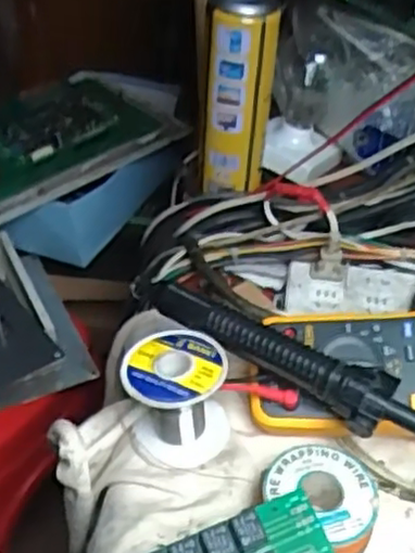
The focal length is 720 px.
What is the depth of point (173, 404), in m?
0.439
